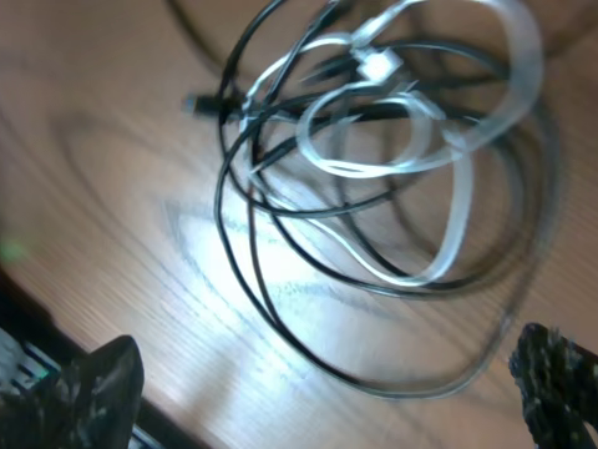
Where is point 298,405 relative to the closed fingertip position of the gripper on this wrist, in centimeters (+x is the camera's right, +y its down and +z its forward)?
(-0.4, 10.8, 22.2)

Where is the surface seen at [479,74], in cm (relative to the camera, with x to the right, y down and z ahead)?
(10.5, -8.8, 23.0)

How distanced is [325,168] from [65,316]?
0.270m

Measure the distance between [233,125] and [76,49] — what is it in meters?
0.134

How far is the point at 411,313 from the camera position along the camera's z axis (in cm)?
27.4

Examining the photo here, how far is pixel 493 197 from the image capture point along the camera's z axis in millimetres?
243

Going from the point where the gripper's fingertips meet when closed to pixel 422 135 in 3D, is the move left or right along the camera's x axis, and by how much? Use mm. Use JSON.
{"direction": "right", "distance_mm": 73}

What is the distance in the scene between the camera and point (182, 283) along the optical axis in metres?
0.321

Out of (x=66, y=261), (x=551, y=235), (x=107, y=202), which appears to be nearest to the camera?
(x=551, y=235)

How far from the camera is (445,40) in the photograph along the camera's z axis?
23.2cm

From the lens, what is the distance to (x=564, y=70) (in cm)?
21.8

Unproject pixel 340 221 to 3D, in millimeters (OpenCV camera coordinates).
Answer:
(29, -2, 274)

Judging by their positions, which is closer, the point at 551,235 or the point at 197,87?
the point at 551,235

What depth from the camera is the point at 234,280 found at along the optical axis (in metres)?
0.307

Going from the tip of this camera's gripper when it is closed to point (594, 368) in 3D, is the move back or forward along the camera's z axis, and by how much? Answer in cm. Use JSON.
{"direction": "back", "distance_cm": 2.3}

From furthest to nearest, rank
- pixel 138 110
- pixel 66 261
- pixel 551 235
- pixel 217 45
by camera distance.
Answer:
pixel 66 261, pixel 138 110, pixel 217 45, pixel 551 235

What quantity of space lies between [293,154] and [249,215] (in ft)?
0.179

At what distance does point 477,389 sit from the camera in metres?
0.274

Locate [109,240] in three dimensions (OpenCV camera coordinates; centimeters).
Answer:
(-15.2, 1.2, 33.1)

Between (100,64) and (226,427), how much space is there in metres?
0.301

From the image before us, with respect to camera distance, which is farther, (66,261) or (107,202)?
(66,261)

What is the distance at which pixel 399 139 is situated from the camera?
251 mm

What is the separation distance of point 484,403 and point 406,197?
154mm

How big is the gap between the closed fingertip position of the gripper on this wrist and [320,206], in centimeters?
18.7

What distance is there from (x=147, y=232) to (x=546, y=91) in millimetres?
287

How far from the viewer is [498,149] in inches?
9.30
